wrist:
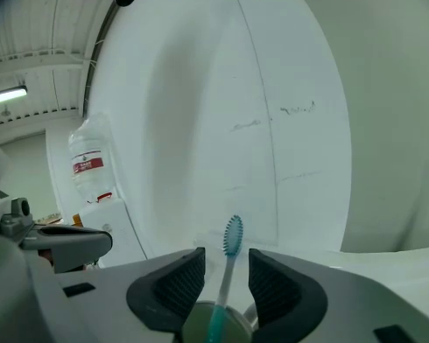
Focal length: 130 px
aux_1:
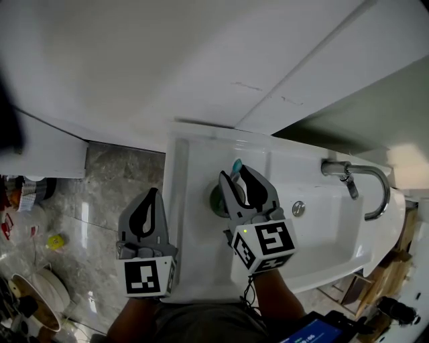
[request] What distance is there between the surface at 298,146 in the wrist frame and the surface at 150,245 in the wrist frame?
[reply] Approx. 804 mm.
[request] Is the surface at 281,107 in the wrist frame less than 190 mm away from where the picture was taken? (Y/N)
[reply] Y.
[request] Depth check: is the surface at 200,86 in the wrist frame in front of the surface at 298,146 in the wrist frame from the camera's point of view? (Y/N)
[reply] N.
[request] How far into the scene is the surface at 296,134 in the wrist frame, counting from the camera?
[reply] Approx. 140 mm.
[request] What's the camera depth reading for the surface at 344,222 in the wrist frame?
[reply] Approx. 113 mm.
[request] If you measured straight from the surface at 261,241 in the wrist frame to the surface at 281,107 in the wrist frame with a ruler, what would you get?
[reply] Approx. 203 mm.
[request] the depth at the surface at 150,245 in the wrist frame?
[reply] Approx. 633 mm.
